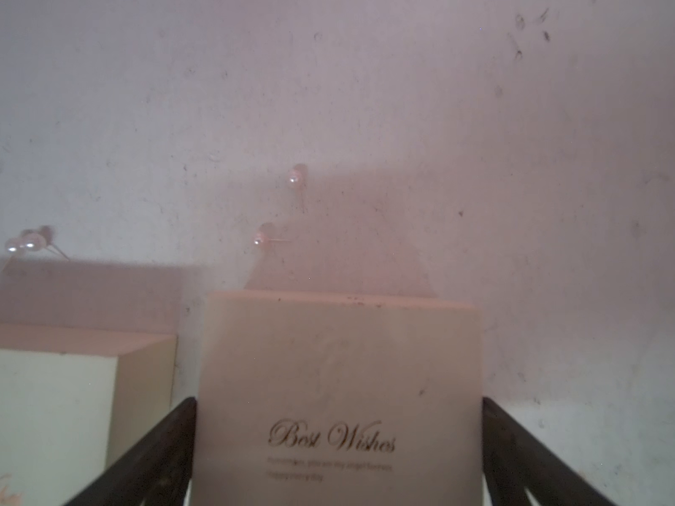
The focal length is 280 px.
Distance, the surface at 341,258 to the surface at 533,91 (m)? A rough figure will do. Around 0.12 metres.
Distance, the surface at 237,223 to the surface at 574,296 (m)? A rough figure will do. Around 0.16 metres.
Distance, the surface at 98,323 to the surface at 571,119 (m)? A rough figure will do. Around 0.24 metres.
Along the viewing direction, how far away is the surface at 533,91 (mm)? Around 141 millimetres.
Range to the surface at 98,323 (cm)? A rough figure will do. Around 13 centimetres.
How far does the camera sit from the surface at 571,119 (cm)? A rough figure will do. Around 14 centimetres.
